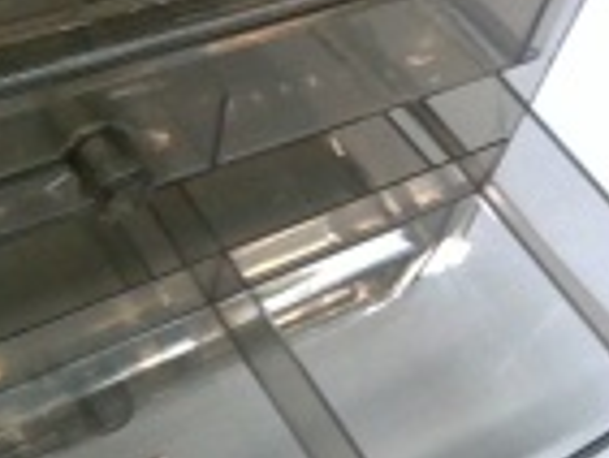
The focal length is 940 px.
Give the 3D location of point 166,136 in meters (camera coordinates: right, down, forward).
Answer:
(-0.022, -0.015, 0.149)

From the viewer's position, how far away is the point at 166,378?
0.209 m

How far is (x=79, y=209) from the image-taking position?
13.5cm

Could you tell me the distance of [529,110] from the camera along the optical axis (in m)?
0.203

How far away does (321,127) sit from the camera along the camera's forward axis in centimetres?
17.3

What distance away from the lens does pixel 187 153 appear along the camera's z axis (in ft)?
0.510

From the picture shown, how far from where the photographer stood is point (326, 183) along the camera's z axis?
193 mm

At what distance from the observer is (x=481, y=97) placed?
0.197m

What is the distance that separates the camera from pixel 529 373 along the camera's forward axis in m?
0.239

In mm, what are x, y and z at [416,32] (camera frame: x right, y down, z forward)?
(19, -34, 170)

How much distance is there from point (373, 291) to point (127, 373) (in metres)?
0.073

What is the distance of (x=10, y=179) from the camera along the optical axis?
0.132 metres

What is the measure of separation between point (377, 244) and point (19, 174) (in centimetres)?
10.5

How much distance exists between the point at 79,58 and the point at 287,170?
0.061 meters

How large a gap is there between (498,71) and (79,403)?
111 millimetres

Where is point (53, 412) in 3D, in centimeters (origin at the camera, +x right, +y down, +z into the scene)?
(-5.3, 3.9, 19.3)
